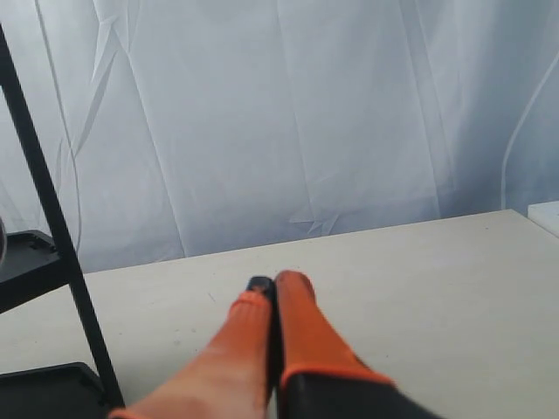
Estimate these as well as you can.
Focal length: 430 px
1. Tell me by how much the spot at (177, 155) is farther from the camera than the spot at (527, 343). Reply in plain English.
31.9 cm behind.
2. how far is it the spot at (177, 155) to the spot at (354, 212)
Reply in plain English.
~32.0 cm
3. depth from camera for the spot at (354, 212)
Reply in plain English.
Looks like 75.2 cm.
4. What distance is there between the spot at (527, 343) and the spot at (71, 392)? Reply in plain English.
They're about 44.9 cm apart.
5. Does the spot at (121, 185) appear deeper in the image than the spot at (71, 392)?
yes
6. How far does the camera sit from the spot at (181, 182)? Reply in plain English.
74.9 cm, roughly.
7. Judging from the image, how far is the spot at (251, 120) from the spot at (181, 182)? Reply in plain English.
16.7 cm
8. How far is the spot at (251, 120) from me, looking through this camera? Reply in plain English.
Somewhere near 70.7 cm.
